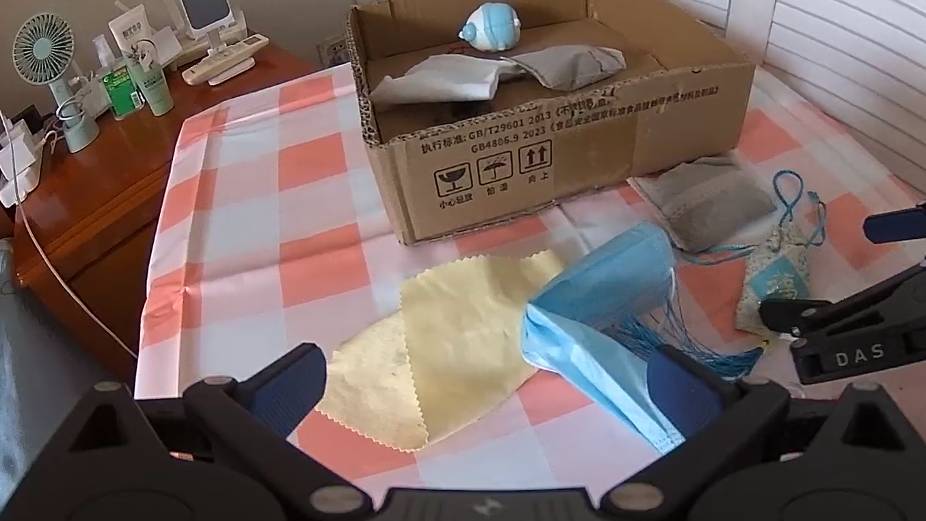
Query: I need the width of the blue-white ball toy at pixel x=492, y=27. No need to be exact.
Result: 5 cm.
